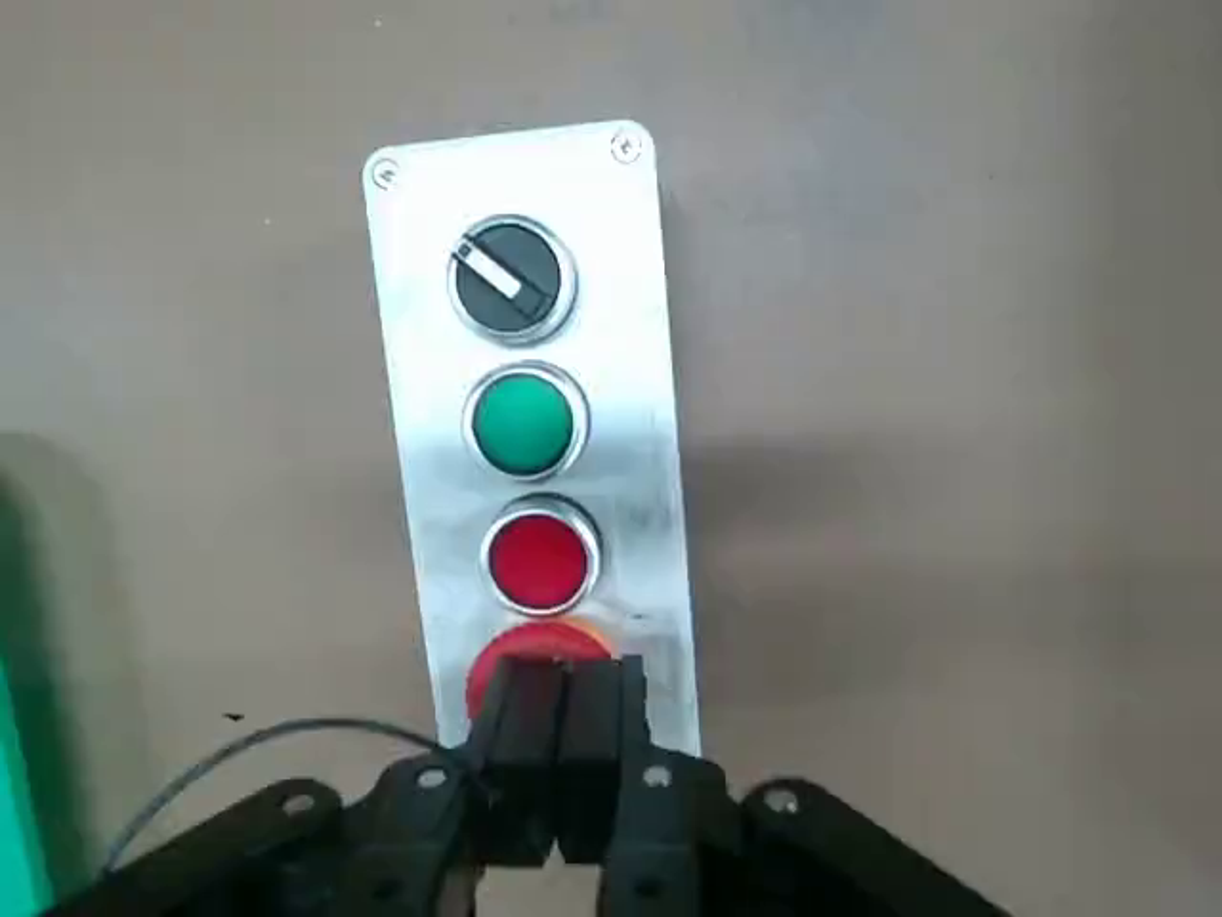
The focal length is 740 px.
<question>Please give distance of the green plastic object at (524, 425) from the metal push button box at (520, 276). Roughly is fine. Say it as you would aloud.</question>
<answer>Three centimetres</answer>
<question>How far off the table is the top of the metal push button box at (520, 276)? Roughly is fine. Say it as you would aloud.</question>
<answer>Eight centimetres</answer>
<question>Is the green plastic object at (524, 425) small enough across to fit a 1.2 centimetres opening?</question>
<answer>No</answer>
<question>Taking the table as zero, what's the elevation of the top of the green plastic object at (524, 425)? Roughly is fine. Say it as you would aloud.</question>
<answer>Eight centimetres</answer>
